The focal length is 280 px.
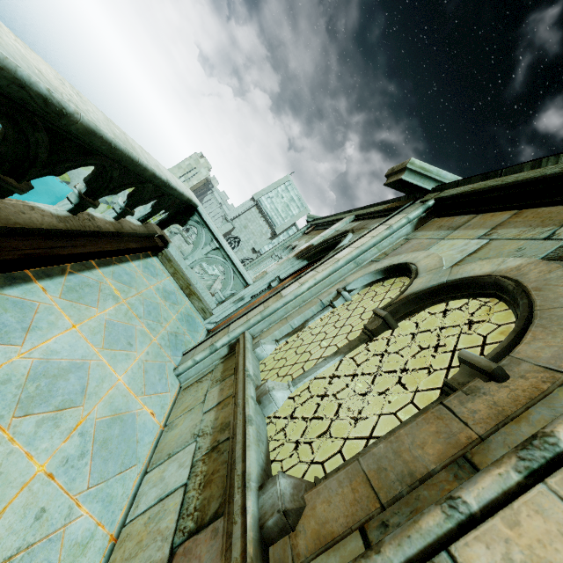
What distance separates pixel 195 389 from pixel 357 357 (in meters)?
1.88

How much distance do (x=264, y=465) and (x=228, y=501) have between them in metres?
0.26

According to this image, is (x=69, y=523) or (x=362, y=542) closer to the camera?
(x=362, y=542)

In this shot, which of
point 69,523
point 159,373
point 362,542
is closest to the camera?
point 362,542

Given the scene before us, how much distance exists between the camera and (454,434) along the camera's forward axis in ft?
3.57

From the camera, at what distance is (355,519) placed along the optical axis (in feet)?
3.36

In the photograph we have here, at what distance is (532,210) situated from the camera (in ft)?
7.48

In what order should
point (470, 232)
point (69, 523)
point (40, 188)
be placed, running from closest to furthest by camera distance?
point (69, 523) → point (470, 232) → point (40, 188)

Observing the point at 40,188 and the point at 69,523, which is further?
the point at 40,188

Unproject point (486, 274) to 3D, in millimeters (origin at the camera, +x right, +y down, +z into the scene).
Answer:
(1359, -50, 1870)

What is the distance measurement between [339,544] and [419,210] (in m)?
3.54

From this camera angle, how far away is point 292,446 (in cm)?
682

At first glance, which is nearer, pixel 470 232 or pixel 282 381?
pixel 470 232

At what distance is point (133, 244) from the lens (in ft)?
13.9

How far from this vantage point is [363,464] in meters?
1.19

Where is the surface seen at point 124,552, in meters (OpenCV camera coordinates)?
(-0.87, 1.50, 1.56)

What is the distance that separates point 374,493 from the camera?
107cm

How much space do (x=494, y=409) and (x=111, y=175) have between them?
129 inches

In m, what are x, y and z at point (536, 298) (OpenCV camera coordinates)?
(1.31, 0.09, 1.44)

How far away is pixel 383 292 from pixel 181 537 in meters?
2.52

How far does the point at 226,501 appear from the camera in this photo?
1.34m

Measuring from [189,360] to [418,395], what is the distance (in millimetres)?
11671

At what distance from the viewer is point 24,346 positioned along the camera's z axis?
192 cm
